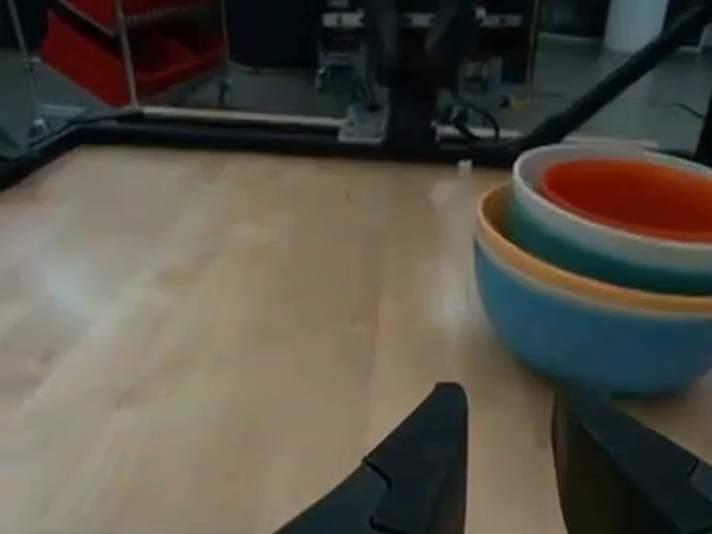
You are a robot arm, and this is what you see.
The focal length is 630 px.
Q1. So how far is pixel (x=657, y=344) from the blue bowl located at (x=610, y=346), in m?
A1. approx. 0.023 m

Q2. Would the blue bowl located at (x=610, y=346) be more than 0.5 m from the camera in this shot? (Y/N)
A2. N

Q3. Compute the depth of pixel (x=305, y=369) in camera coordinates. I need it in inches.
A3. approx. 14.6 in

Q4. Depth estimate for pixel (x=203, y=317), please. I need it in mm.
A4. approx. 423 mm

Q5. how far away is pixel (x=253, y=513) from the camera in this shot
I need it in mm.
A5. approx. 275 mm

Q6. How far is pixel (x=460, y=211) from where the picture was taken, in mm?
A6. approx. 598 mm

